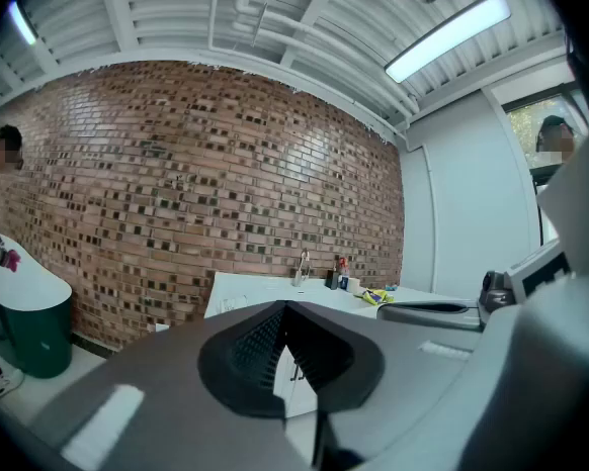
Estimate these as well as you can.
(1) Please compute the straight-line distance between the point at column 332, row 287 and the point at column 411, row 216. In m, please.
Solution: Approximately 1.384 metres
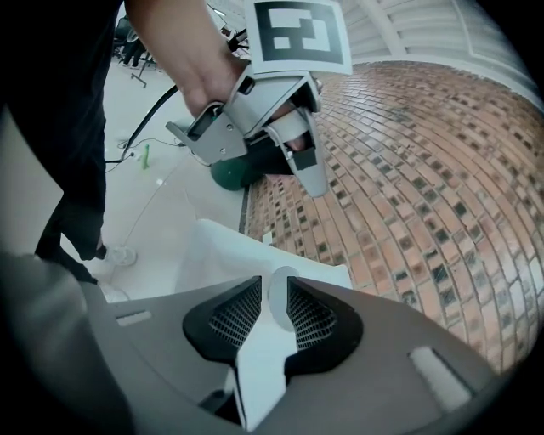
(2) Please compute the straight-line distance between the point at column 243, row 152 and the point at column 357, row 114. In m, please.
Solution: Approximately 1.110 metres
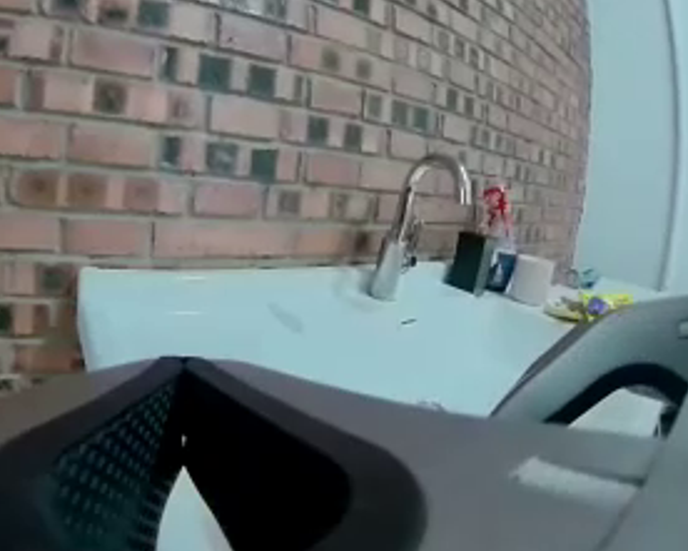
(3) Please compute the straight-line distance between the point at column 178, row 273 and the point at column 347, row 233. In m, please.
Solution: Approximately 0.321 metres
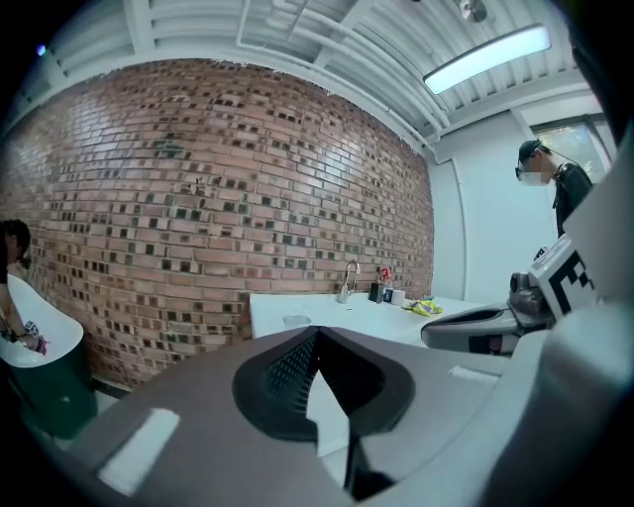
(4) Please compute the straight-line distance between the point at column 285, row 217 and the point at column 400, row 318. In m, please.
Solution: Approximately 0.781 metres
